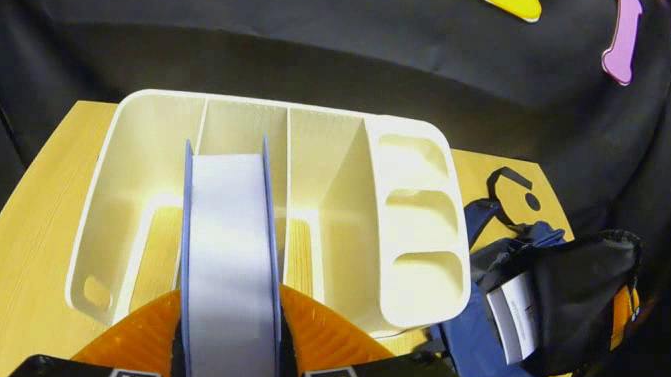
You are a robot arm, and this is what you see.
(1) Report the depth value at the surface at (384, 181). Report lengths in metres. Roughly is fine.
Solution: 0.29 metres.
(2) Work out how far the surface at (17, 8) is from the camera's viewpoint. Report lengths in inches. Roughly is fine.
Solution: 9 inches.
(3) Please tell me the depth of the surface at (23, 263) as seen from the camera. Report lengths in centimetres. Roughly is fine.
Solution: 23 centimetres.
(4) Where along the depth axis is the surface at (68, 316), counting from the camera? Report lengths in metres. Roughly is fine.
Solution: 0.23 metres.
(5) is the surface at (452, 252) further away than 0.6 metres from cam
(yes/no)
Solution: No.
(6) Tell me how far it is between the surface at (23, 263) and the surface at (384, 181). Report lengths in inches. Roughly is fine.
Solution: 17 inches.
